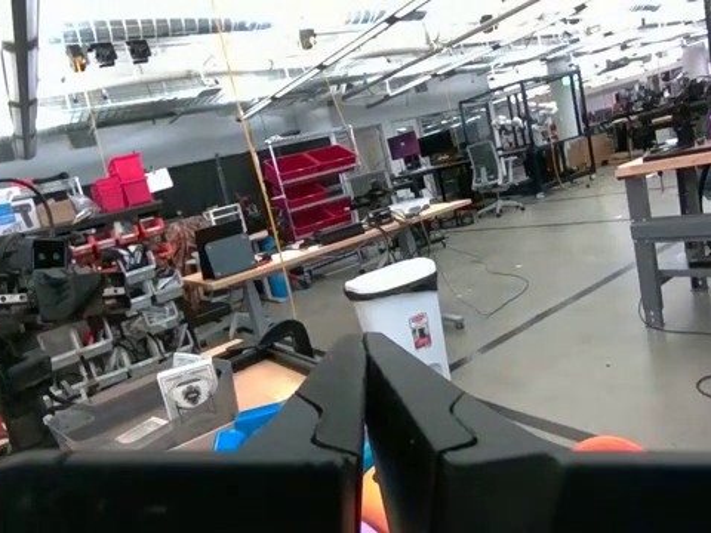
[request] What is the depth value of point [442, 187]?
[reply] Roughly 18.9 ft
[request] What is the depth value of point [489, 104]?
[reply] Roughly 18.1 ft
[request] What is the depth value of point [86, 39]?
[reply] Roughly 11.9 ft
